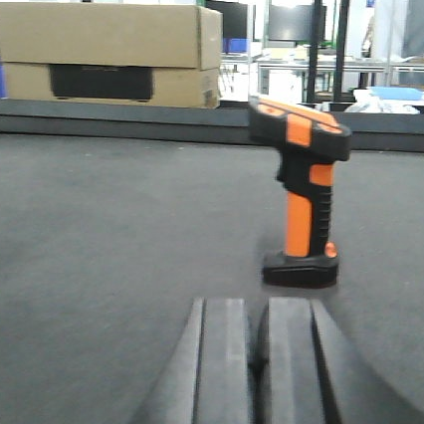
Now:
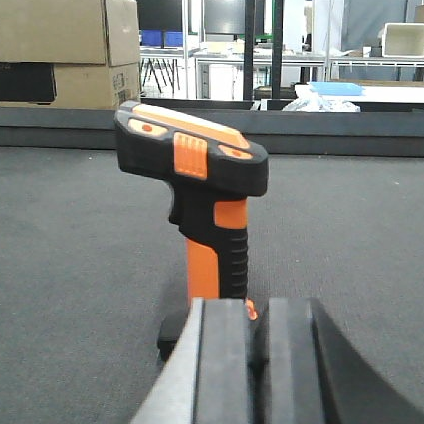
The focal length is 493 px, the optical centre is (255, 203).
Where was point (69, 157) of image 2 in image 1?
[164, 147]
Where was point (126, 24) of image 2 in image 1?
[213, 33]
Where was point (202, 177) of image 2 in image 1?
[306, 145]
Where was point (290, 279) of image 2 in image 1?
[358, 239]
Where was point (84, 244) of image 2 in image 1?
[191, 209]
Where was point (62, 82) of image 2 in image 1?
[159, 83]
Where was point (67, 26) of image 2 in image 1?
[166, 35]
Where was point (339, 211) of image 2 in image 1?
[399, 194]
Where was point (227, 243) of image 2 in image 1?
[318, 196]
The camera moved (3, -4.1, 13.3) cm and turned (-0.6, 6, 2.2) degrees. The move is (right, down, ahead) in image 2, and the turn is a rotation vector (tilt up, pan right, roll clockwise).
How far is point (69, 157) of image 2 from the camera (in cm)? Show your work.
In image 1: (164, 147)
Lens distortion: small
Without the rotation = (164, 147) rotated by (0.6, -6, -2.2) degrees = (107, 145)
Parallax in x = 107 - 69 = 38 px
Pixels from centre = 107 - 255 = -148 px
Depth = (focal length * move right - pixels from centre * move ahead) / parallax = (493 * 3 - (-148) * 13.3) / 38 = (1479 - (-1968.4)) / 38 = 3447.4 / 38 = 90.7 cm
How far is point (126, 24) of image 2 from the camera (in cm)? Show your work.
In image 1: (213, 33)
Lens distortion: small
Without the rotation = (213, 33) rotated by (0.6, -6, -2.2) degrees = (153, 27)
Parallax in x = 153 - 126 = 27 px
Pixels from centre = 153 - 255 = -102 px
Depth = (focal length * move right - pixels from centre * move ahead) / parallax = (493 * 3 - (-102) * 13.3) / 27 = (1479 - (-1356.6)) / 27 = 2835.6 / 27 = 105.0 cm
